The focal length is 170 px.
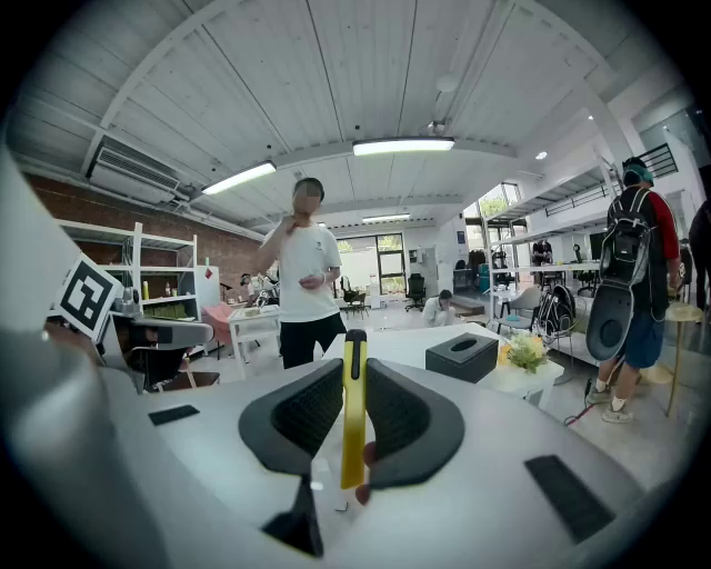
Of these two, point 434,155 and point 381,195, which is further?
point 381,195

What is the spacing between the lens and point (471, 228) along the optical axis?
5022 millimetres

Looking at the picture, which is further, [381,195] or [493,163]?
[381,195]

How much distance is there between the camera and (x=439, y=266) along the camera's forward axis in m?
5.072

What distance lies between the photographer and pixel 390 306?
5.389 m

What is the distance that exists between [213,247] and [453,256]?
6787 mm

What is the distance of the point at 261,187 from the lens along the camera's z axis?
2622 millimetres

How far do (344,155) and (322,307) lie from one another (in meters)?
1.958

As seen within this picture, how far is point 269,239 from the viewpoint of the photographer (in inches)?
32.55

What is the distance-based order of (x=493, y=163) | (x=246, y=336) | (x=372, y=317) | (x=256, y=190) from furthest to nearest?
(x=372, y=317)
(x=256, y=190)
(x=493, y=163)
(x=246, y=336)

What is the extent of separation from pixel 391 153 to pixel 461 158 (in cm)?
119.1

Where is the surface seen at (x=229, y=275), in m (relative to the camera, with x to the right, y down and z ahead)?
(-3.219, -0.176, 3.621)

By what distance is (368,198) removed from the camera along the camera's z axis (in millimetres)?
3675

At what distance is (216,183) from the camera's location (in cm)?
167.6

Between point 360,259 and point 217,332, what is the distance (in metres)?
4.075

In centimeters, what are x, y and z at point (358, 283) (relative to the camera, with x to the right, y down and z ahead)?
(1.4, 5.8, 517.3)

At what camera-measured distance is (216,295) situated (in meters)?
2.580
